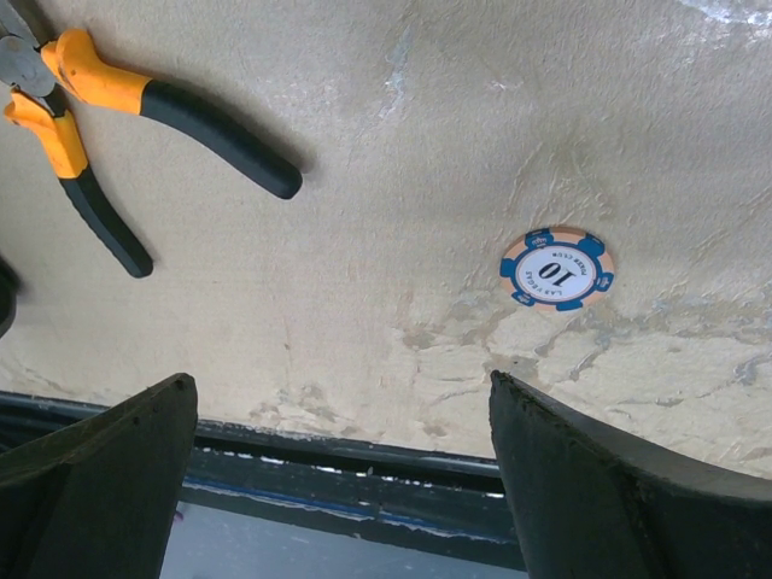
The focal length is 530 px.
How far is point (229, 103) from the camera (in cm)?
18.2
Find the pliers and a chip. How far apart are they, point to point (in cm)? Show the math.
Pliers: pixel (41, 63), depth ~ 17.7 cm
Chip: pixel (556, 264), depth ~ 19.1 cm
Gap across the image ~ 19.3 cm
Depth gap = 19.1 - 17.7 = 1.4 cm
Total distance = sqrt(gap across the image**2 + depth gap**2) = sqrt(19.3**2 + 1.4**2) = 19.4 cm
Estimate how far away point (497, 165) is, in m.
0.172
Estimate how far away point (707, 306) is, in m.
0.190
